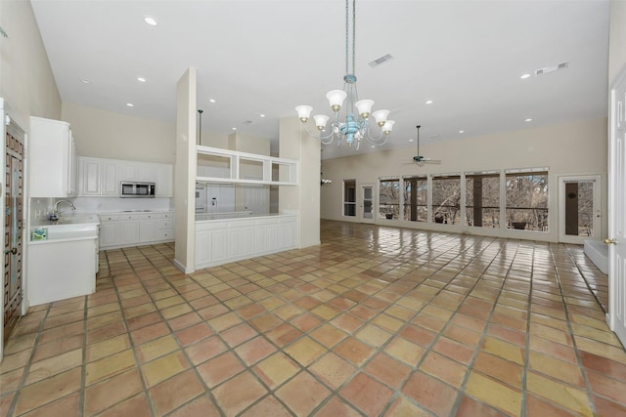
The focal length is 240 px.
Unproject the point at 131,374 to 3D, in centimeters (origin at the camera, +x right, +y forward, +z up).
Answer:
(-127, 167, -117)

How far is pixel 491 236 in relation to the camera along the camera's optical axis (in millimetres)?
7488

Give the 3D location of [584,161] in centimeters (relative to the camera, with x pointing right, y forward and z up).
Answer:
(718, 630, 124)

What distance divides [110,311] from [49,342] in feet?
1.80

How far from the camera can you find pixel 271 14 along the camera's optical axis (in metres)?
2.65

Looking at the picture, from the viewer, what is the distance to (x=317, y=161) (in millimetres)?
6066

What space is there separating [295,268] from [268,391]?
2600mm

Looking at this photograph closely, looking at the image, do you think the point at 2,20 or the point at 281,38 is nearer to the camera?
the point at 2,20

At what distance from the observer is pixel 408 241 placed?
21.4 ft

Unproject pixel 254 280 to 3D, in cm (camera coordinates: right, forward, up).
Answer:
(-86, 352, -107)

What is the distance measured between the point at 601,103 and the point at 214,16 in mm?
7648

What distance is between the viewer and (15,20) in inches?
88.0

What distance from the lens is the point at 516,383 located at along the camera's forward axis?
1628 mm

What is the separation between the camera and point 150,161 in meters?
6.25

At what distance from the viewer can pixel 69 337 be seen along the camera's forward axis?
2.10 metres

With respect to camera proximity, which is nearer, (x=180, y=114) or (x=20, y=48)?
(x=20, y=48)

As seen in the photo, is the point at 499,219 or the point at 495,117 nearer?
the point at 495,117

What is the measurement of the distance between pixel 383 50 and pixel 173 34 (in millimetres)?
2741

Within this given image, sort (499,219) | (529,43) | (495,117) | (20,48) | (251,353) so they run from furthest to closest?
(499,219) → (495,117) → (529,43) → (20,48) → (251,353)

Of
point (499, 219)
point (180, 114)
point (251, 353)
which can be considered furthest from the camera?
point (499, 219)

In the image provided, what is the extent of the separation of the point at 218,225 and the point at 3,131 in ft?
9.04

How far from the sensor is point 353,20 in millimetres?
2541

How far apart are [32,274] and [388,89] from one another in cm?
573
